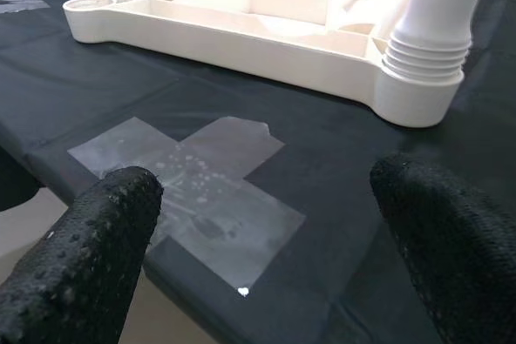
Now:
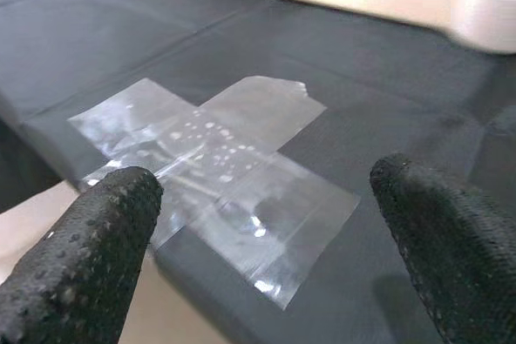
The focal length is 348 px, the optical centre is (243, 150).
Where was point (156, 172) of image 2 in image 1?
hidden
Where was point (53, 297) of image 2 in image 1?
on the gripper
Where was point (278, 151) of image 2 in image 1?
[244, 178]
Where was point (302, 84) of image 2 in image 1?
[266, 125]
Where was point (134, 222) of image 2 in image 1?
on the gripper
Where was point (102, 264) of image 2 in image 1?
on the gripper
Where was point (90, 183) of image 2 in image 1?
hidden
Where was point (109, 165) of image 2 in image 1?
hidden
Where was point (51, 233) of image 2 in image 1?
on the gripper
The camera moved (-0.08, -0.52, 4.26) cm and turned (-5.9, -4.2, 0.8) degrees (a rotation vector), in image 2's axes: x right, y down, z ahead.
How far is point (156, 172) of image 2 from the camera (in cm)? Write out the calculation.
Match in image 1: hidden, so can't triangulate
Estimated depth ≈ 16.9 cm
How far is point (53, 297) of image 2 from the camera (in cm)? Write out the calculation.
Match in image 1: it moves with the camera, so can't triangulate
Estimated depth ≈ 5.5 cm
